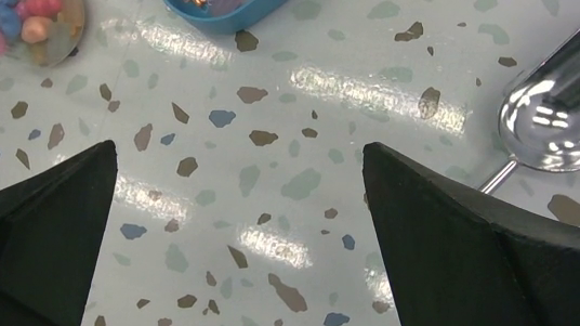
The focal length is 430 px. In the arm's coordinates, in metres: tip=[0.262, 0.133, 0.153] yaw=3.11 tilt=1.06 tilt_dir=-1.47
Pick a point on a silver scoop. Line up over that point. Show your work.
Silver scoop: at (540, 112)
Going straight down, the gripper lands at: (286, 163)
Gap right in the image ~ 0.149 m
Gap up in the image ~ 0.029 m
Image right, in the arm's axes = (cos(yaw), sin(yaw)) = (cos(3.11), sin(3.11)) = (-1.000, 0.032)
Image up, in the arm's axes = (-sin(yaw), cos(yaw)) = (-0.032, -1.000)
Move = gap right * image right + gap up * image up = 0.149 * (-1.000, 0.032) + 0.029 * (-0.032, -1.000) = (-0.150, -0.024) m
Goal = tip + move = (0.262, 0.133) + (-0.150, -0.024) = (0.112, 0.109) m
Distance to move = sqrt((-0.150)**2 + (-0.024)**2) = 0.152 m
Lined up before the move (within 0.02 m)? 0.152 >= 0.02, so no
